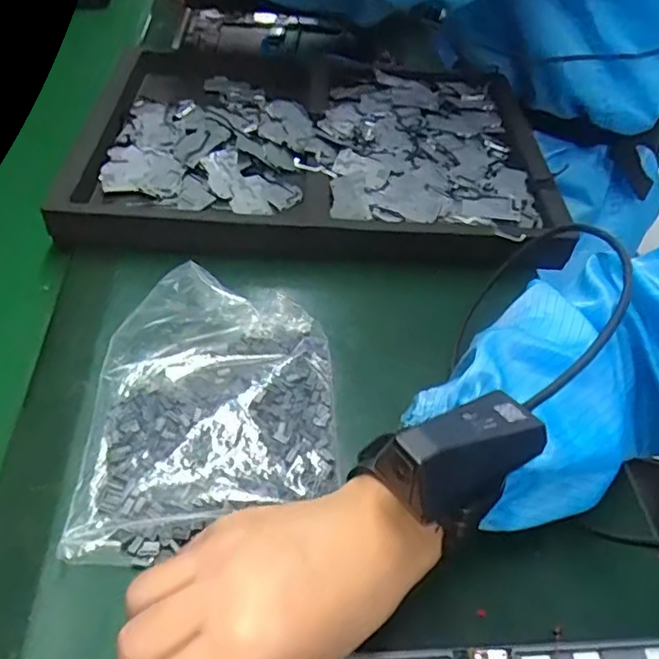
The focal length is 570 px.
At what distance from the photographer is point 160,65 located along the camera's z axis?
641 mm

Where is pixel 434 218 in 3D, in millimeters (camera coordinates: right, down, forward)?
(88, -92, 478)

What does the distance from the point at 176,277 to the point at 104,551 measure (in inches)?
7.43

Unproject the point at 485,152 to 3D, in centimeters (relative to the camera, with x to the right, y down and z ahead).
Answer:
(15.1, -17.2, 55.5)

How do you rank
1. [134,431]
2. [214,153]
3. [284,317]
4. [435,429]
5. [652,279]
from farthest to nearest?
[214,153], [284,317], [134,431], [652,279], [435,429]

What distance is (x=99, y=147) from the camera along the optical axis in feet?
1.686

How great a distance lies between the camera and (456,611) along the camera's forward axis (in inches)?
11.88

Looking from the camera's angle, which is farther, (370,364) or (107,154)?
(107,154)

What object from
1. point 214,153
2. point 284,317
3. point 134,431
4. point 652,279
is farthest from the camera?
point 214,153

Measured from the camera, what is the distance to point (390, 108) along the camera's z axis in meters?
0.596

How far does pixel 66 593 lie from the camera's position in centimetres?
29.8

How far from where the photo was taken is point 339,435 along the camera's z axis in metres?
0.376

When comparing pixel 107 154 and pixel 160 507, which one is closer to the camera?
pixel 160 507

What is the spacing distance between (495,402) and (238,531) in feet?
0.403

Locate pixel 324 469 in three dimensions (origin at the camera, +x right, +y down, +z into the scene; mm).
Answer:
(-3, 86, 350)

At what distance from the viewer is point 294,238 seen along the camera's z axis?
0.470m

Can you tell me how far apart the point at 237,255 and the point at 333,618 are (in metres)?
0.318

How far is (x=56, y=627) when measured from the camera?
0.289 m

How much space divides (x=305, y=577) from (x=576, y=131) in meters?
0.638

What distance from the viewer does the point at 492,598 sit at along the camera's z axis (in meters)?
0.313

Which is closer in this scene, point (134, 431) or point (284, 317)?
point (134, 431)

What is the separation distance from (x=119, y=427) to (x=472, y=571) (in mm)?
228

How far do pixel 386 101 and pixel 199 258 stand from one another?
0.921ft
